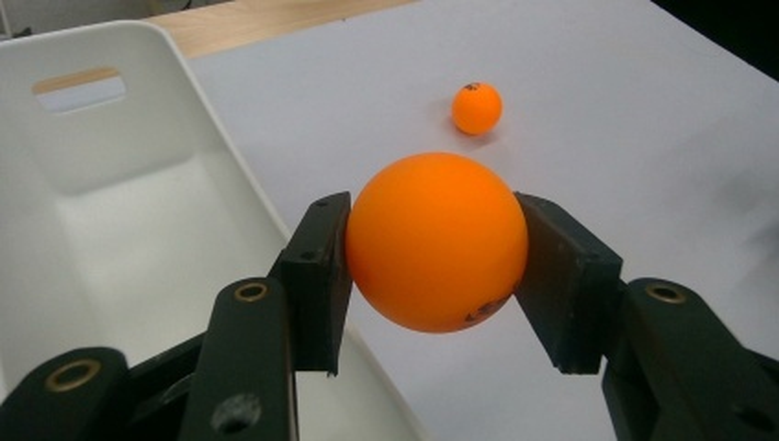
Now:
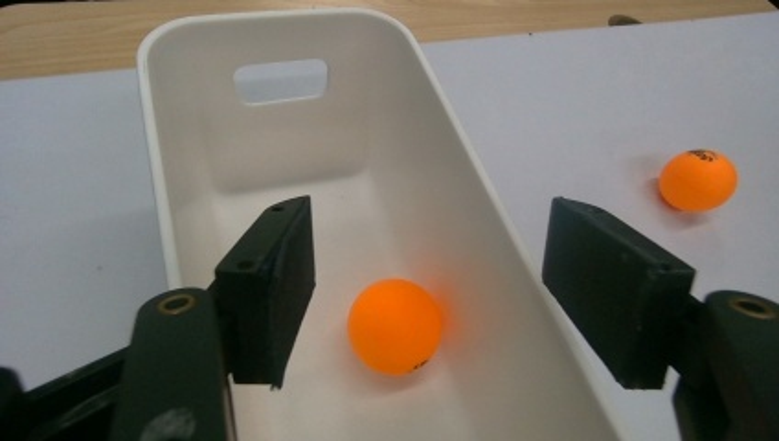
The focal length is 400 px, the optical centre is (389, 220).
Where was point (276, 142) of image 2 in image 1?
[101, 143]
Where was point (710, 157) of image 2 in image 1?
[474, 87]
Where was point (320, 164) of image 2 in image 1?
[152, 156]
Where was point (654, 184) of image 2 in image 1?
[451, 118]
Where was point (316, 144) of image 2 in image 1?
[140, 139]
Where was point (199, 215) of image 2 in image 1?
[44, 216]
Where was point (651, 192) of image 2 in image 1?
[450, 125]
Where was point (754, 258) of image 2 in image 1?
[535, 159]
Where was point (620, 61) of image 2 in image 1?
[425, 27]
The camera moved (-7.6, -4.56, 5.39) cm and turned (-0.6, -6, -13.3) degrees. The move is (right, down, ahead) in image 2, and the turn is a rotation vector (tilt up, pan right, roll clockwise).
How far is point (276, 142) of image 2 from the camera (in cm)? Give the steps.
In image 1: (101, 143)
Lens distortion: small
With the camera's turn undone = (101, 143) rotated by (0.6, 6, 13.3) degrees = (183, 88)
Parallax in x = 183 - 276 = -93 px
Pixels from centre = 183 - 389 = -206 px
Depth = (focal length * move right - pixels from centre * move ahead) / parallax = (400 * (-7.6) - (-206) * 5.39) / (-93) = (-3040 - (-1110.34)) / (-93) = -1929.66 / (-93) = 20.7 cm
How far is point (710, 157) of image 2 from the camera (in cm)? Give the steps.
In image 1: (474, 87)
Lens distortion: small
With the camera's turn undone = (474, 87) rotated by (0.6, 6, 13.3) degrees = (549, 107)
Parallax in x = 549 - 710 = -161 px
Pixels from centre = 549 - 389 = 160 px
Depth = (focal length * move right - pixels from centre * move ahead) / parallax = (400 * (-7.6) - 160 * 5.39) / (-161) = (-3040 - 862.4) / (-161) = -3902.4 / (-161) = 24.2 cm
